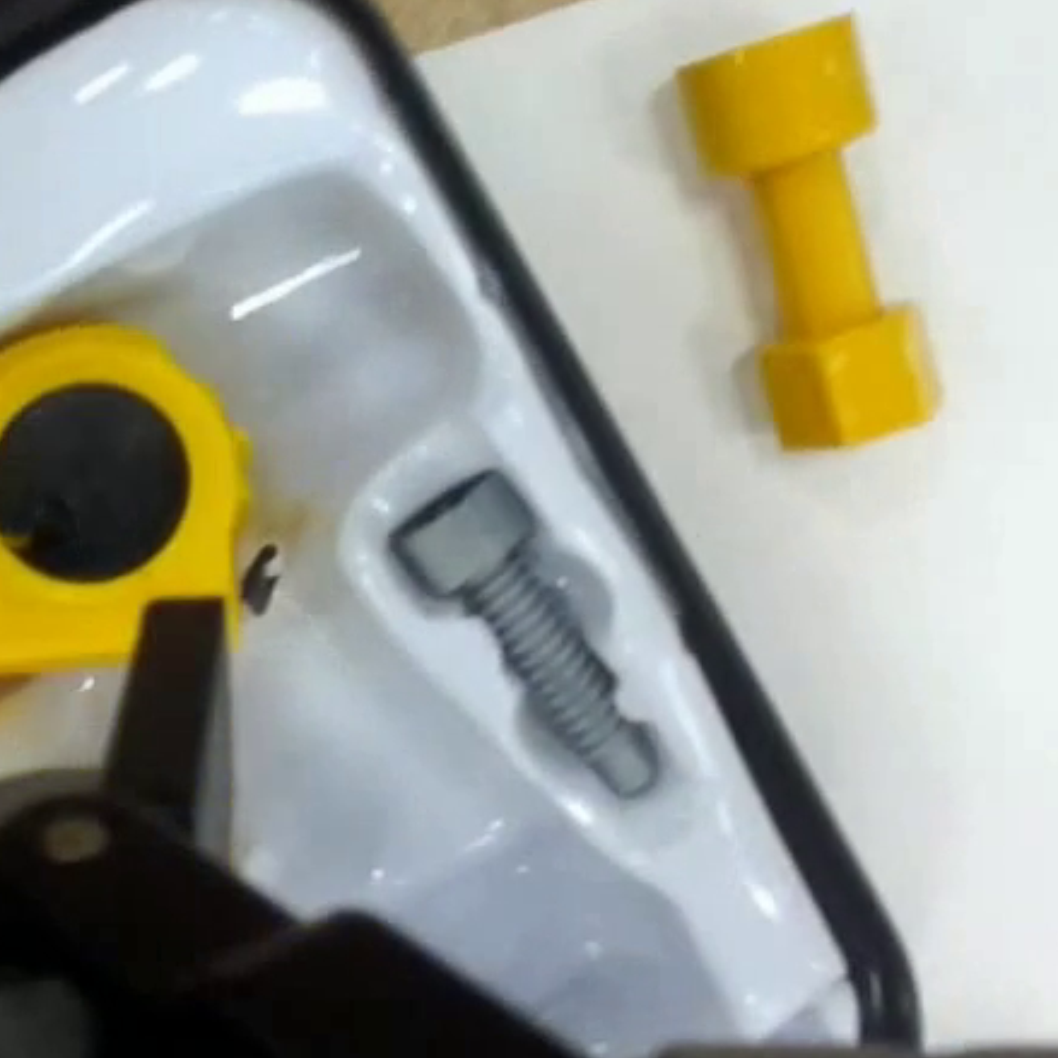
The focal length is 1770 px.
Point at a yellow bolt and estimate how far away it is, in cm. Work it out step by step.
Location: (779, 95)
Edge pixels: (761, 41), (874, 438)
Size in the image = √((874 - 761)² + (438 - 41)²) = 413 px
Actual size ≈ 6.6 cm
Depth = focal length × actual size / size in the image = 1770 × 6.6 / 413 = 28.3 cm
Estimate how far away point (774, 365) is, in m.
0.29
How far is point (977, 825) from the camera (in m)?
0.32
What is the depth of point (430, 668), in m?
0.26
